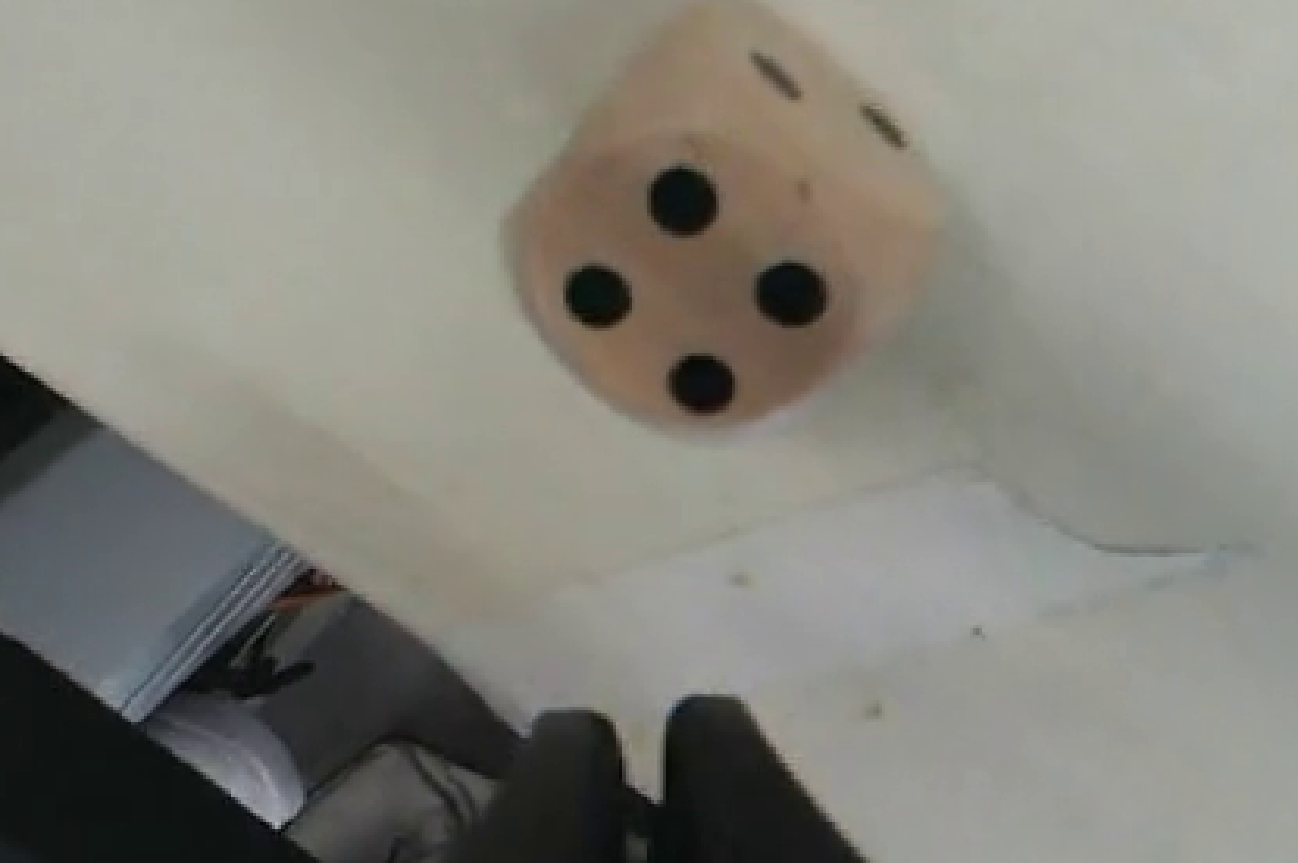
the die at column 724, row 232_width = 1.6 inches
